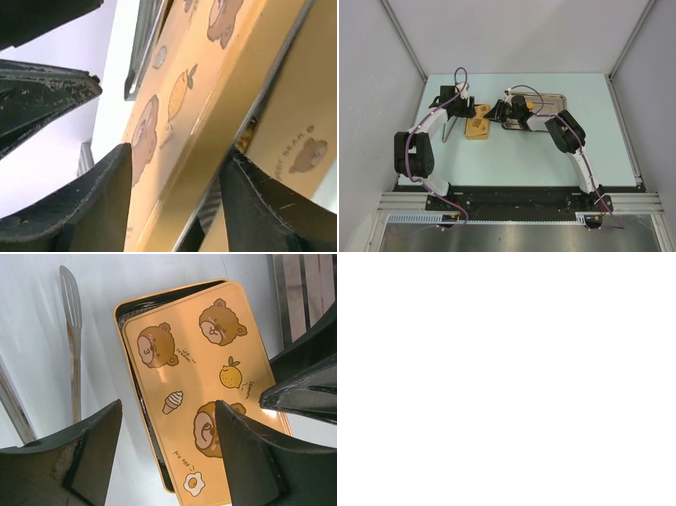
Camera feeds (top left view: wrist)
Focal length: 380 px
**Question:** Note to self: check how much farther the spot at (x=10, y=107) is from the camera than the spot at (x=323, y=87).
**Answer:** 40 millimeters.

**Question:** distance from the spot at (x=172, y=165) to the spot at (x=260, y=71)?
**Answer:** 49 millimeters.

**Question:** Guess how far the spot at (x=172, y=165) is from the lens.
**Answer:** 144 millimeters.

